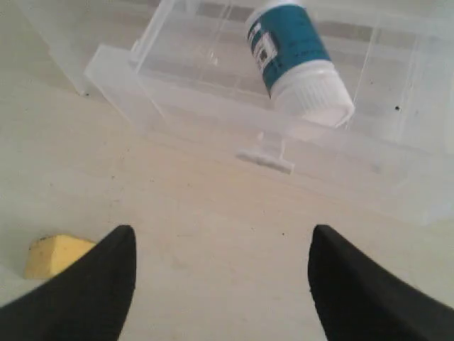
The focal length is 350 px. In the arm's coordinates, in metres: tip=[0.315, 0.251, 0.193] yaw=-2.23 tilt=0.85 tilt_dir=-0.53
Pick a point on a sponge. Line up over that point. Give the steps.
Sponge: at (53, 255)
Where the gripper would land: (253, 304)
Gap right in the picture ≈ -0.169 m
Gap up in the picture ≈ 0.036 m
Picture right, in the arm's axes = (cos(yaw), sin(yaw)) = (cos(-2.23), sin(-2.23)) = (-0.612, -0.790)
Picture up, in the arm's axes = (-sin(yaw), cos(yaw)) = (0.790, -0.612)
Move = gap right × picture right + gap up × picture up = -0.169 × (-0.612, -0.790) + 0.036 × (0.790, -0.612) = (0.132, 0.111) m
Goal = tip + move = (0.315, 0.251) + (0.132, 0.111) = (0.447, 0.362) m
Length of the move = √(0.132² + 0.111²) = 0.172 m
Lined up before moving (within 0.02 m)? 0.172 ≥ 0.02, so no
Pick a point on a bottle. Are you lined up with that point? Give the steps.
Bottle: at (299, 61)
Where the gripper would land: (253, 304)
Gap right in the picture ≈ 0.041 m
Gap up in the picture ≈ 0.147 m
Picture right, in the arm's axes = (cos(yaw), sin(yaw)) = (cos(-2.23), sin(-2.23)) = (-0.612, -0.790)
Picture up, in the arm's axes = (-sin(yaw), cos(yaw)) = (0.790, -0.612)
Move = gap right × picture right + gap up × picture up = 0.041 × (-0.612, -0.790) + 0.147 × (0.790, -0.612) = (0.091, -0.122) m
Goal = tip + move = (0.315, 0.251) + (0.091, -0.122) = (0.406, 0.129) m
Length of the move = √(0.091² + (-0.122)²) = 0.152 m
Lined up (within 0.02 m)? 0.152 ≥ 0.02, so no
